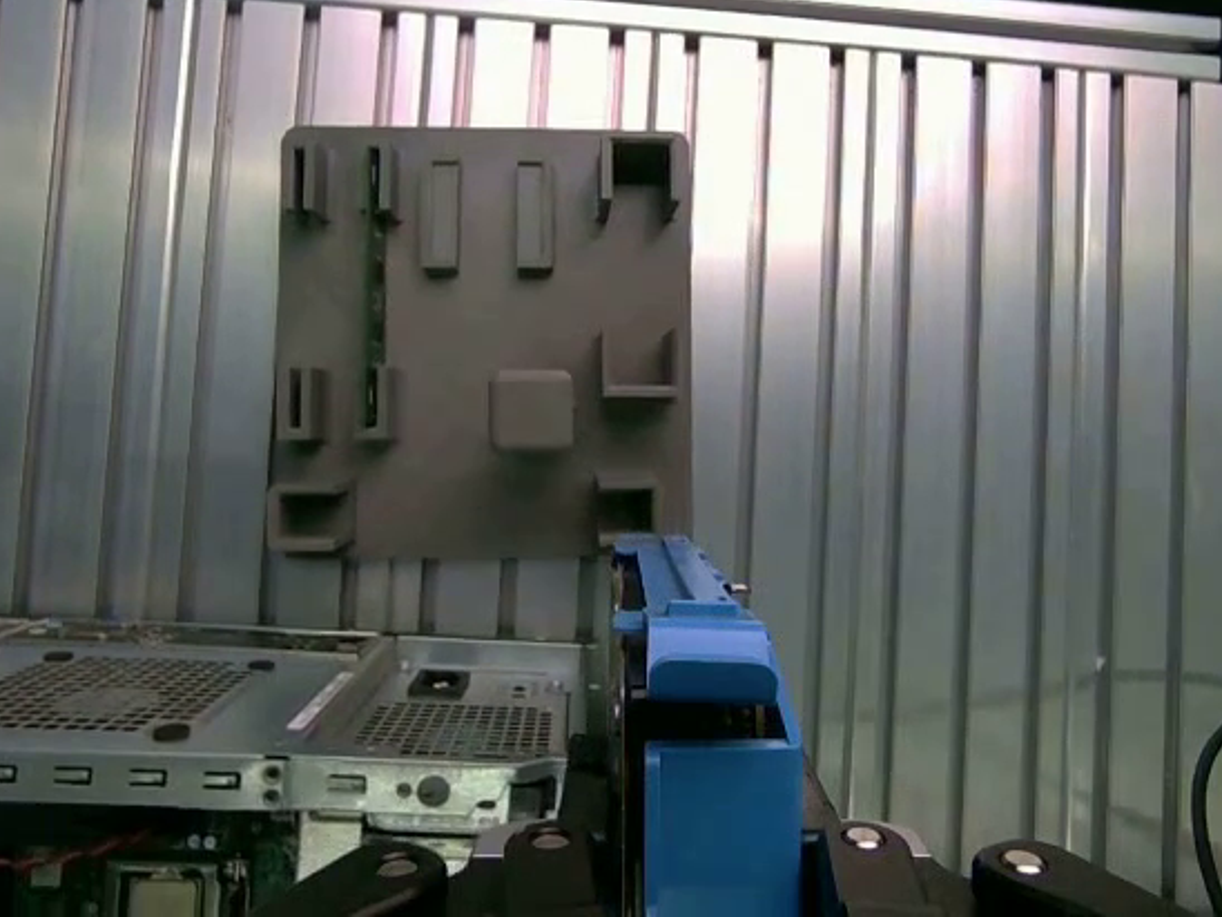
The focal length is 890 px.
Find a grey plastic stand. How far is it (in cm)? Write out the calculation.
Pixel: (487, 309)
Edge pixels: (479, 130), (479, 556)
Size in pixels = 556 - 130 = 426 px
True size ≈ 21.5 cm
Depth = focal length × true size / size in pixels = 890 × 21.5 / 426 = 44.9 cm
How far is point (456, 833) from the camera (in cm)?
27.4
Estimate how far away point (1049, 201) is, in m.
0.48
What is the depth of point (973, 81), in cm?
48.4
